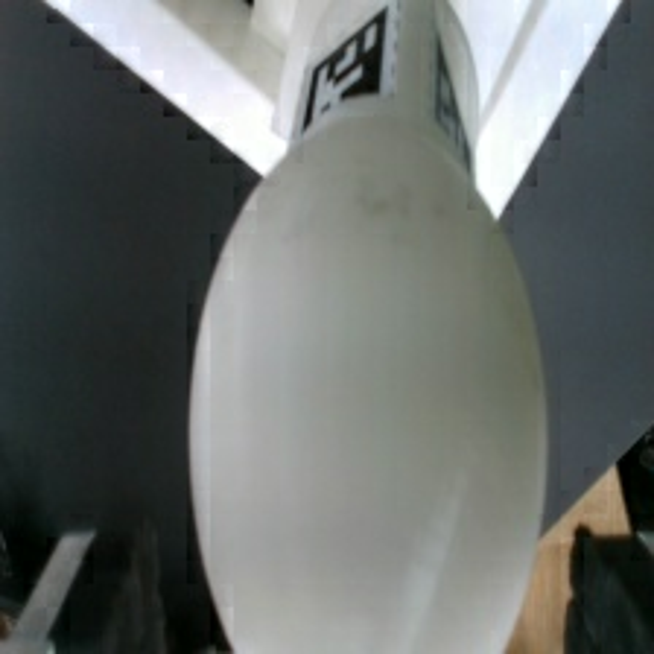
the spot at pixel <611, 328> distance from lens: 24.6 centimeters
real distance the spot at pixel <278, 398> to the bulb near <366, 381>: 1.3 centimeters
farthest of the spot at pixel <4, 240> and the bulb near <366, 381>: The spot at pixel <4, 240>
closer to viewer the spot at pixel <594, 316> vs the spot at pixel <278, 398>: The spot at pixel <278, 398>
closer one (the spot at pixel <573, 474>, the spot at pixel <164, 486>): The spot at pixel <573, 474>
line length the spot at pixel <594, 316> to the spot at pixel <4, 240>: 32.6 centimeters
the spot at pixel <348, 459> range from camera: 6.4 centimeters
